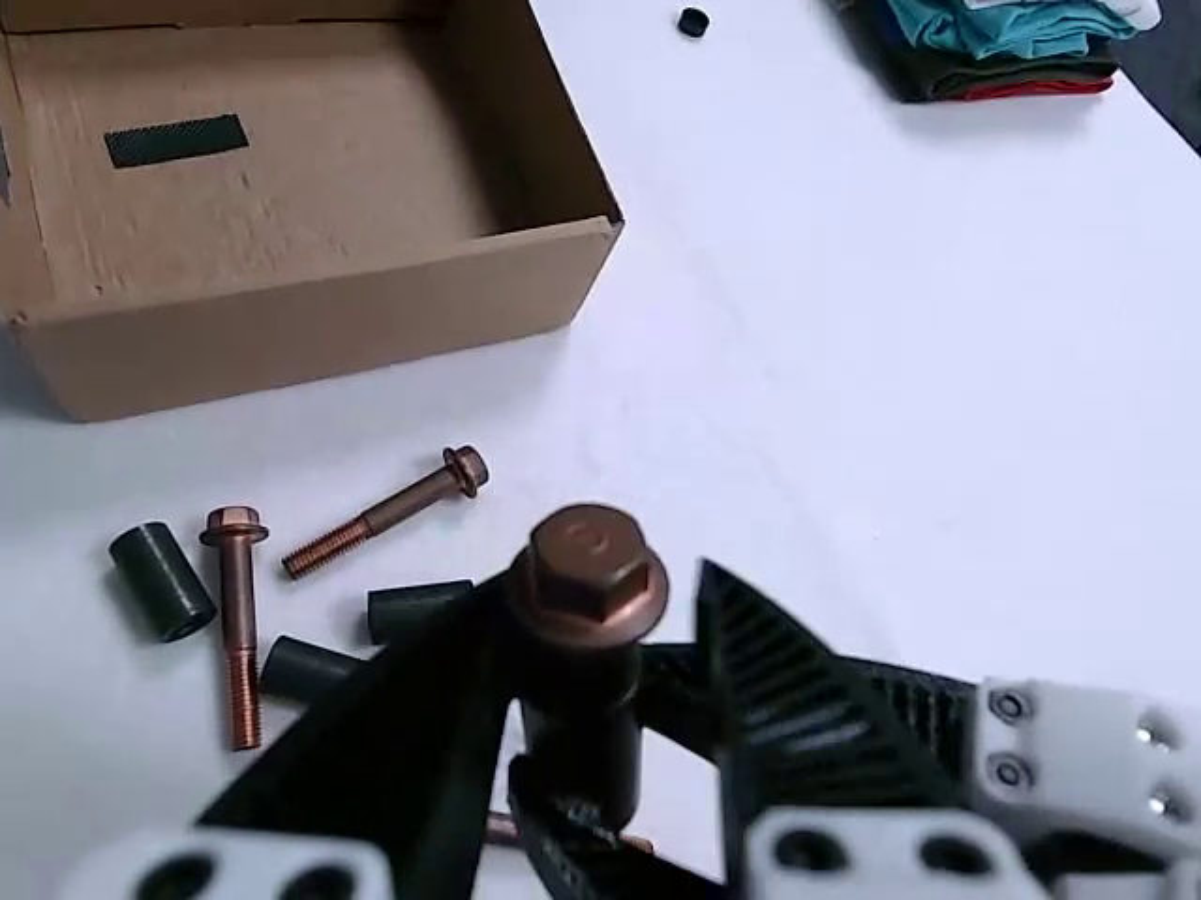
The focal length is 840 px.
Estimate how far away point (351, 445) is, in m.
0.309
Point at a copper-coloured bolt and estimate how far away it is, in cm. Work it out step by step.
Location: (586, 582)
Endpoints: (511, 576), (665, 576)
Size in pixels = 665 − 511 = 154 px
Real size ≈ 2.0 cm
Depth = focal length × real size / size in pixels = 840 × 2.0 / 154 = 10.9 cm
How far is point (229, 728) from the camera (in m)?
0.259
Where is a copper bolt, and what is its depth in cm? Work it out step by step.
Location: (464, 473)
Endpoints: (311, 542), (483, 461)
Size in pixels = √((483 − 311)² + (542 − 461)²) = 190 px
Real size ≈ 6.3 cm
Depth = focal length × real size / size in pixels = 840 × 6.3 / 190 = 27.9 cm
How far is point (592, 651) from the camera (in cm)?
10.3
